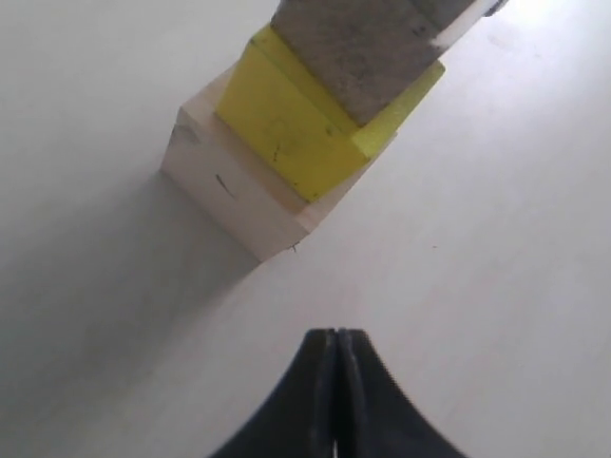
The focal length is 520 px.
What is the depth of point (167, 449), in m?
0.263
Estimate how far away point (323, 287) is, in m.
0.320
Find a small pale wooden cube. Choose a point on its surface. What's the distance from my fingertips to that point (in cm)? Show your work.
Where the fingertips would meet: pixel (342, 368), depth: about 12.0 cm
Small pale wooden cube: pixel (212, 164), depth: about 25.0 cm
Forward = object depth - fingertip depth = 25.0 - 12.0 = 13.0 cm
Right of the fingertips: about -6.1 cm
Down from the fingertips: about -6.4 cm
Straight-line distance = sqrt(forward^2 + right^2 + down^2) = sqrt(13.0^2 + (-6.1)^2 + (-6.4)^2) = 15.7 cm
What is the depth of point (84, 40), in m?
0.296
